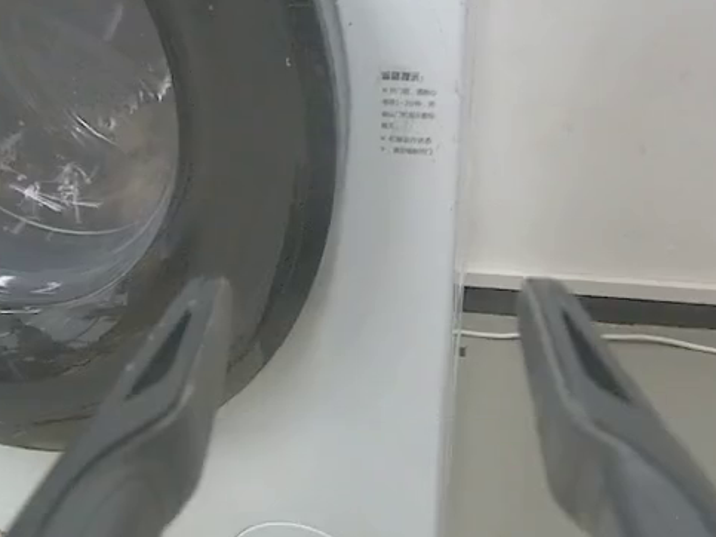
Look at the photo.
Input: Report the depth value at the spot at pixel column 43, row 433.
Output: 49.3 cm
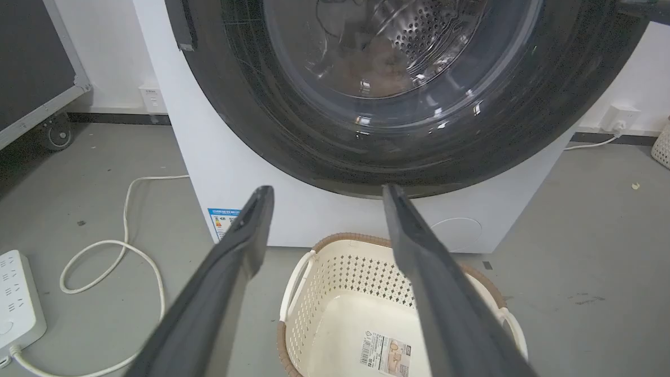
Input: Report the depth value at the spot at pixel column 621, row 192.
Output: 82.2 cm
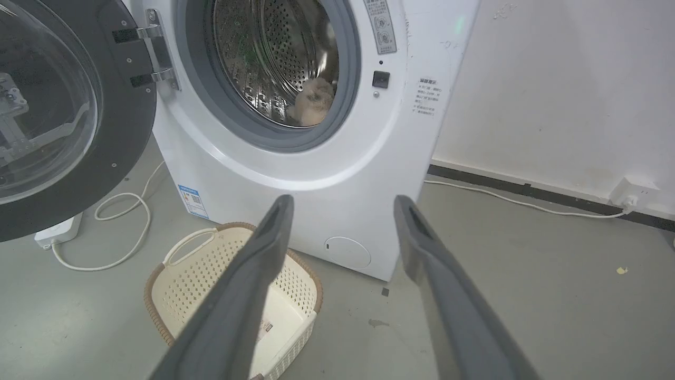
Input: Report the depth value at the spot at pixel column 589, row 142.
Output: 74.6 cm
